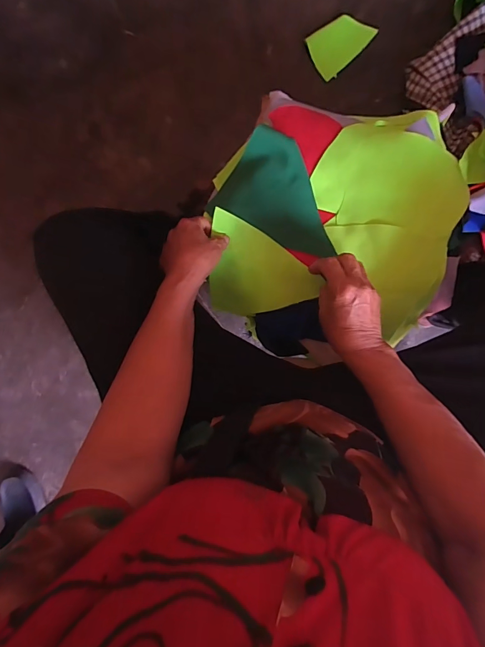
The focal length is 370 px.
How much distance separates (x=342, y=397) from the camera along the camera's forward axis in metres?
0.516

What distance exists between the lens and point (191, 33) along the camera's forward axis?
0.830 metres

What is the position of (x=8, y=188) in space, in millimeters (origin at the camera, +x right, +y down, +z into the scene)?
(-573, -330, 903)

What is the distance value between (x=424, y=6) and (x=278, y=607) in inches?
43.64

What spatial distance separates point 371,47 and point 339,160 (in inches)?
20.93

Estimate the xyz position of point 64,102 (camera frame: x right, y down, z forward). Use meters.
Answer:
(-0.422, -0.525, 0.875)

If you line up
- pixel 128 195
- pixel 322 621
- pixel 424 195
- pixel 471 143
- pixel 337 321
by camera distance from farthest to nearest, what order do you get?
1. pixel 128 195
2. pixel 471 143
3. pixel 424 195
4. pixel 337 321
5. pixel 322 621

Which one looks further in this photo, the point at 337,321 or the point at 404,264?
the point at 404,264

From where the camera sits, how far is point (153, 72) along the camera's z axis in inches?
33.39

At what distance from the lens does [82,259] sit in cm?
42.1

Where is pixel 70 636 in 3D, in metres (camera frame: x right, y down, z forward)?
(-0.089, 0.162, 0.191)

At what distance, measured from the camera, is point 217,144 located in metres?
0.822

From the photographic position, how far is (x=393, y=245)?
0.482 meters

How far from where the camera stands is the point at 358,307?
16.03 inches

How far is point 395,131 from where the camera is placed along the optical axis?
19.20 inches

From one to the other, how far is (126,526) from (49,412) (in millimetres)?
775

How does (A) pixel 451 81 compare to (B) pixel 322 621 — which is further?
(A) pixel 451 81

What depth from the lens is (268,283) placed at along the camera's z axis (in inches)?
20.05

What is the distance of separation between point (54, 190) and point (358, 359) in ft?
2.723

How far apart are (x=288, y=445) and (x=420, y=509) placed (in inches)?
5.59

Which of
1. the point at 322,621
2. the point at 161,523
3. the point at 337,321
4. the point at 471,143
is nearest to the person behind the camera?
the point at 322,621

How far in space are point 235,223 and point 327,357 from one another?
0.222 meters

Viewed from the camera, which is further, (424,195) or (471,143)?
(471,143)
